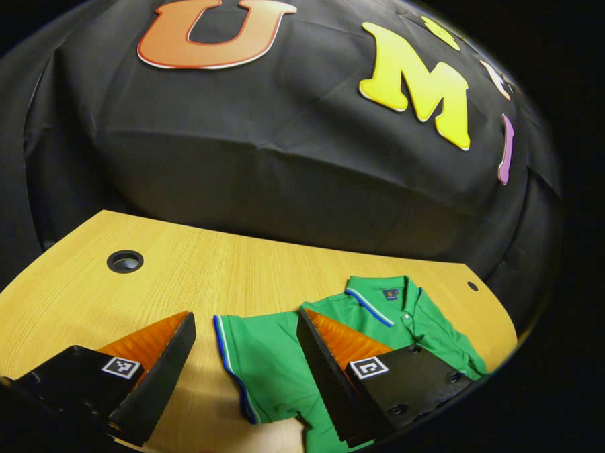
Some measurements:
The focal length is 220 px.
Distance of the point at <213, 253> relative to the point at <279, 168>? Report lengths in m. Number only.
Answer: 0.187
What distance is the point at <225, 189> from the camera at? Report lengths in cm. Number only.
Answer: 33.6
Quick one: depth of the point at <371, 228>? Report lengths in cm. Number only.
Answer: 43.8
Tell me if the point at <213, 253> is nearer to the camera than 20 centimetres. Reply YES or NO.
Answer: NO
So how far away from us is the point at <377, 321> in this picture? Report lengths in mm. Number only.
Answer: 263
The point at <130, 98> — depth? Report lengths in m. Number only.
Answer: 0.208
